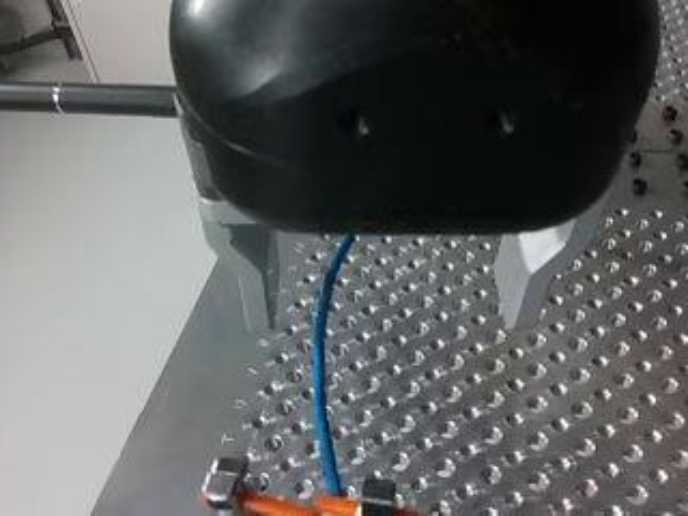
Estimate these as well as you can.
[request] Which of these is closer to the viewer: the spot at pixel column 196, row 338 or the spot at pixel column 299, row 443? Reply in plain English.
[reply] That would be the spot at pixel column 299, row 443.
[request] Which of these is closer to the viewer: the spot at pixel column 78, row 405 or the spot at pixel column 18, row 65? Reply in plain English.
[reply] That would be the spot at pixel column 78, row 405.
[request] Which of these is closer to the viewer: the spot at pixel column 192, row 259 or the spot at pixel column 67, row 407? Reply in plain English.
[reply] That would be the spot at pixel column 67, row 407.
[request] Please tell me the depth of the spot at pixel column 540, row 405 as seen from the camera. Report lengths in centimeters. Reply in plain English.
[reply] It's about 30.9 centimetres away.
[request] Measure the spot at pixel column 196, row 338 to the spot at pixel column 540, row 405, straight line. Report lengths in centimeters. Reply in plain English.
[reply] Straight line: 18.4 centimetres.
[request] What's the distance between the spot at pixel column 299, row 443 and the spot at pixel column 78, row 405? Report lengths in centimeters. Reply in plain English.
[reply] About 102.8 centimetres.
